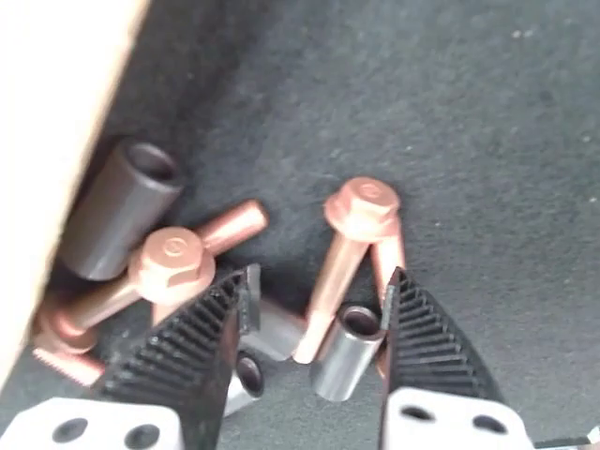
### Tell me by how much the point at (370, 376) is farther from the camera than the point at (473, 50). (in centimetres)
6.8 centimeters

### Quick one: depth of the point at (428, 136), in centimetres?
11.3 centimeters

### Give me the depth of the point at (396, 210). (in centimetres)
11.4 centimeters

